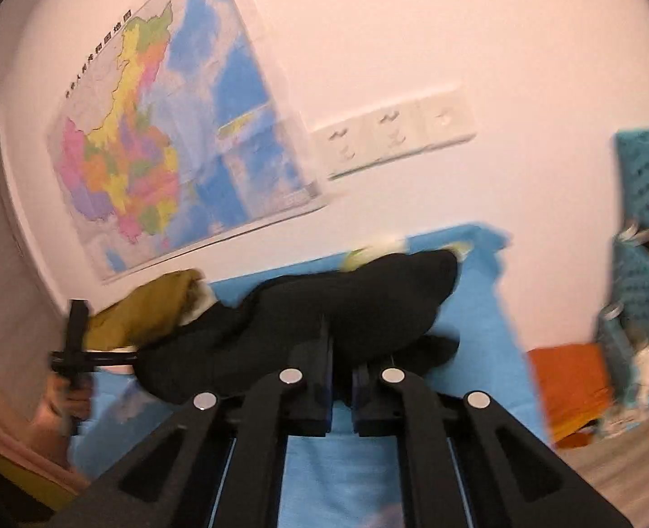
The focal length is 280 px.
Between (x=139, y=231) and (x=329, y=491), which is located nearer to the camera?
(x=329, y=491)

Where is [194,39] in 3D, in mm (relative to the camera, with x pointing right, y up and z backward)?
(-258, 423, -360)

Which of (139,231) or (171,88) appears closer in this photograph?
(171,88)

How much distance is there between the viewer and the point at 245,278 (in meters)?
0.602

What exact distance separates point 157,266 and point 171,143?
35.4cm

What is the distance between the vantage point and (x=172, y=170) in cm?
51.4

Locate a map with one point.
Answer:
(165, 149)

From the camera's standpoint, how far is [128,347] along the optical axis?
458 millimetres

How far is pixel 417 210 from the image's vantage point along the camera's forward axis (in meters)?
0.453

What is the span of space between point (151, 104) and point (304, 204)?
41.5cm

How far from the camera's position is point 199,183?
517mm

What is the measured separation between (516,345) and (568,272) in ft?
1.222

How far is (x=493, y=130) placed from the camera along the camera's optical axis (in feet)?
1.149

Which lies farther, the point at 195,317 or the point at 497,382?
the point at 195,317

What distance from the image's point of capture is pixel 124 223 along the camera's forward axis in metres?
0.632

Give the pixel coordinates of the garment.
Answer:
[337,308]

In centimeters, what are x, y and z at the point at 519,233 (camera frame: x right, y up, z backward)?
(36.0, 5.2, -42.3)

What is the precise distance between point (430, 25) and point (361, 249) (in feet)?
1.360

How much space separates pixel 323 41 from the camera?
34.0 cm
